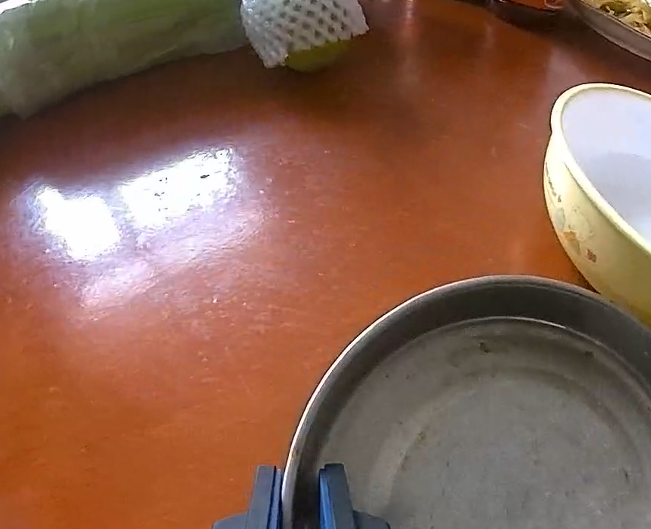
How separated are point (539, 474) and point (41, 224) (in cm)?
23.5

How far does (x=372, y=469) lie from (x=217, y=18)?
0.26 meters

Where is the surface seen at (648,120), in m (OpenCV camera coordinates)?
(0.144, -0.073, 0.165)

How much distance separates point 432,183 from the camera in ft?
0.63

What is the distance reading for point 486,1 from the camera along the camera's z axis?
0.32 m

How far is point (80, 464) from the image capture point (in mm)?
127

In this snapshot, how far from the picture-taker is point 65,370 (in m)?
0.15

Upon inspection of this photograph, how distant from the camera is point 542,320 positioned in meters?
0.14

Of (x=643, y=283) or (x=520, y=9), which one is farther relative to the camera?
(x=520, y=9)

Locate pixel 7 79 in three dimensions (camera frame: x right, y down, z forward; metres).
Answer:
(-0.189, -0.127, 0.220)

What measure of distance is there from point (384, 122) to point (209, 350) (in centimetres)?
13.8

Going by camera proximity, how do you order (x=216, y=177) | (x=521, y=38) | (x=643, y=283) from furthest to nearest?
(x=521, y=38) > (x=216, y=177) > (x=643, y=283)

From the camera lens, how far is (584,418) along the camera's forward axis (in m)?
0.13

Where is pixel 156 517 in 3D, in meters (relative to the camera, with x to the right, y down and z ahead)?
(-0.051, 0.074, 0.117)

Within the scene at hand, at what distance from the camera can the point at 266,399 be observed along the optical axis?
0.455 ft

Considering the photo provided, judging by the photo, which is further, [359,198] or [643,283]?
[359,198]

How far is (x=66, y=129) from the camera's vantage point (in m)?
0.25

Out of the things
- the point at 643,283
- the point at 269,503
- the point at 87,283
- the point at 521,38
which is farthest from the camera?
the point at 521,38

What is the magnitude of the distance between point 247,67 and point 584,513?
0.28 metres

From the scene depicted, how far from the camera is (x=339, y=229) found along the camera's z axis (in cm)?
17.8

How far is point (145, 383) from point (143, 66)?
8.58 inches

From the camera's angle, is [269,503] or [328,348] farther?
[328,348]

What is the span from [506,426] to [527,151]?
5.39 inches
